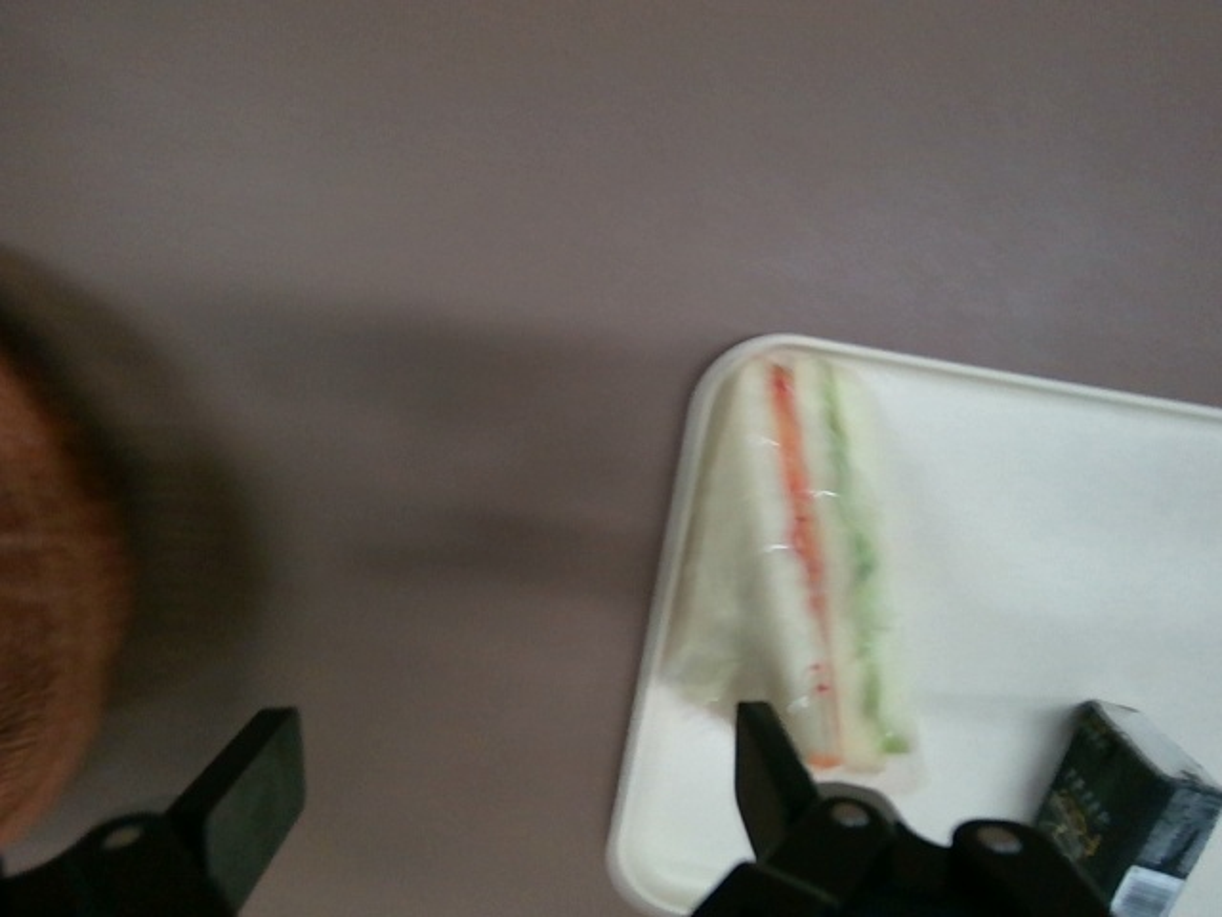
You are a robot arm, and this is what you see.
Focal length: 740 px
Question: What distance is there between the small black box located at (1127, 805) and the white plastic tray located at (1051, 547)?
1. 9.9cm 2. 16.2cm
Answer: 1. 9.9cm

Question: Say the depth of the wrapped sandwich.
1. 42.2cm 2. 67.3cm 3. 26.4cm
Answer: 3. 26.4cm

